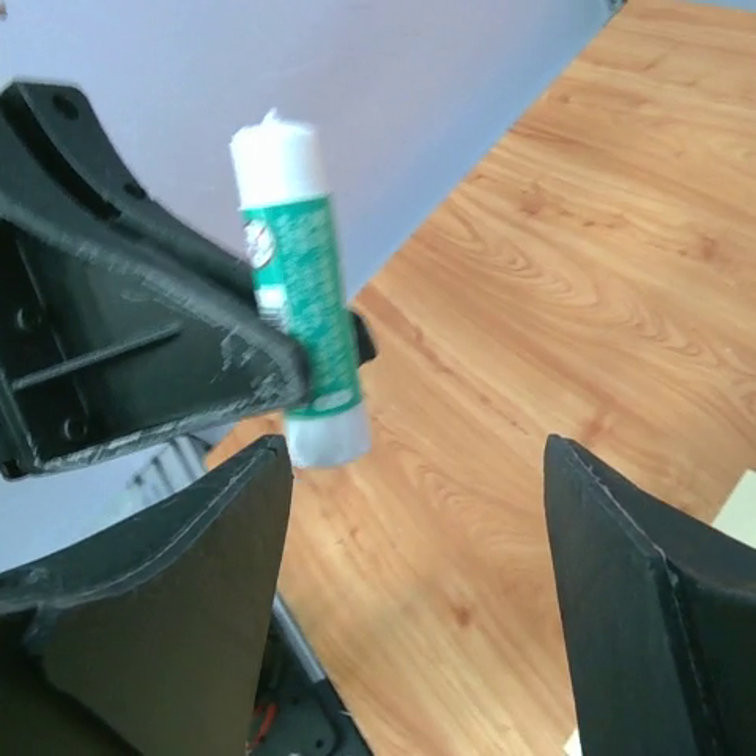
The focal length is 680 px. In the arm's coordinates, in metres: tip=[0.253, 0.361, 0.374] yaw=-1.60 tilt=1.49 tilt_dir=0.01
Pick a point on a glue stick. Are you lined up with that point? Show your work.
Glue stick: pixel (276, 145)
Going straight down, the gripper lands at: (695, 697)
Error right in the picture ≈ 0.003 m
Error up in the picture ≈ 0.047 m
Picture right, in the arm's axes = (cos(yaw), sin(yaw)) = (cos(-1.60), sin(-1.60)) = (-0.029, -1.000)
Picture up, in the arm's axes = (-sin(yaw), cos(yaw)) = (1.000, -0.029)
Move = error right × picture right + error up × picture up = 0.003 × (-0.029, -1.000) + 0.047 × (1.000, -0.029) = (0.047, -0.004) m
Target = tip + move = (0.253, 0.361) + (0.047, -0.004) = (0.300, 0.357) m
Distance to move = √(0.047² + (-0.004)²) = 0.047 m
Lined up (within 0.02 m)? 0.047 ≥ 0.02, so no
